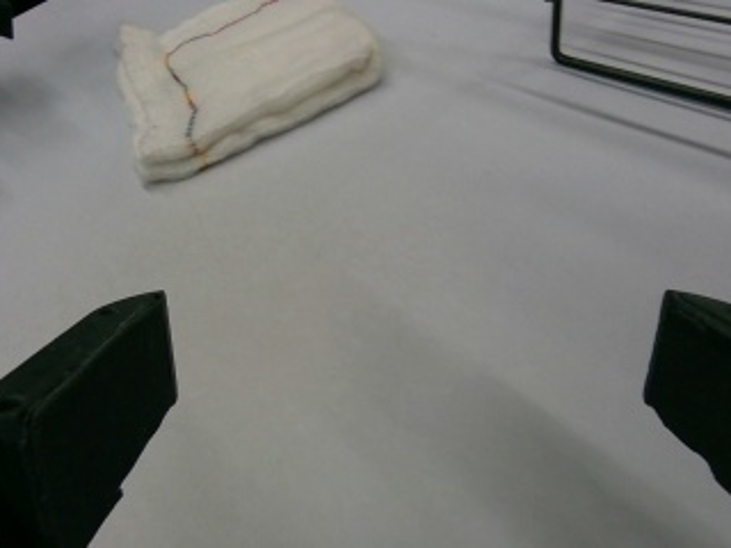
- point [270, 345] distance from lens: 173 millimeters
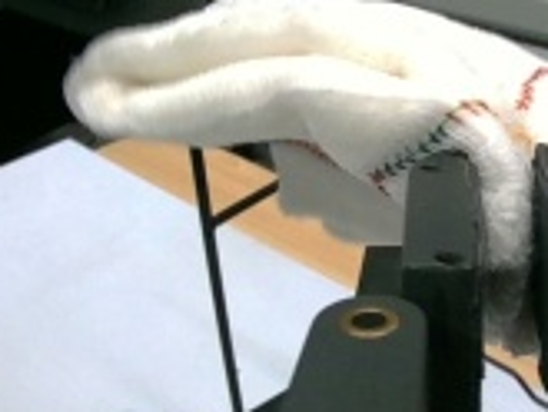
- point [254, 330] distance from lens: 492 millimeters
